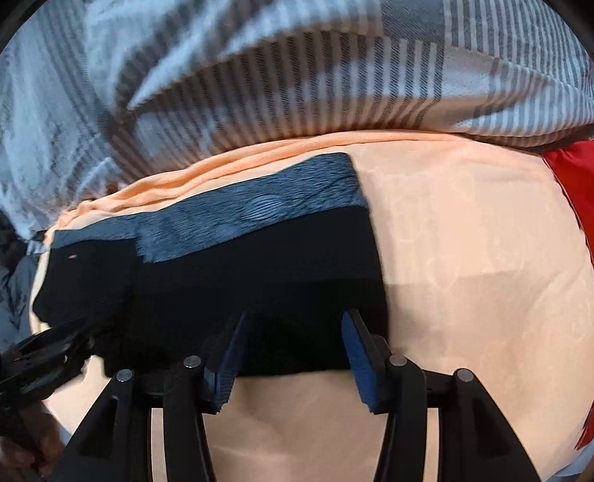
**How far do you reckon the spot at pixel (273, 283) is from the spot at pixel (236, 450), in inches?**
roughly 6.0 in

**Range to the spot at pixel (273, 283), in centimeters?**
roughly 18.1 cm

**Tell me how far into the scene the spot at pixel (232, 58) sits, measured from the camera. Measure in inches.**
roughly 5.6 in

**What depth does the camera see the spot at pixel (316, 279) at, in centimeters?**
roughly 17.5 cm

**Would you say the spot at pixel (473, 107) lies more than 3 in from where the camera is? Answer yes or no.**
yes

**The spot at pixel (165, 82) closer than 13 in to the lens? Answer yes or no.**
yes

